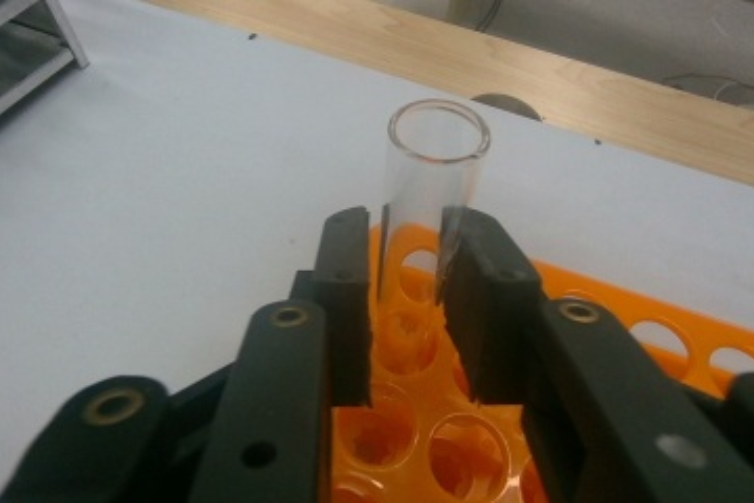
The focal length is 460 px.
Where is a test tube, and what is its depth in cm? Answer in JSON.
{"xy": [438, 130], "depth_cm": 7.4}
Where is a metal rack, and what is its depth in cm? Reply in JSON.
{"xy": [3, 40], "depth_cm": 20.5}
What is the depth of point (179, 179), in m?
0.20
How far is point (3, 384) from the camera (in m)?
0.15
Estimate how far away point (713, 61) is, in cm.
152.1
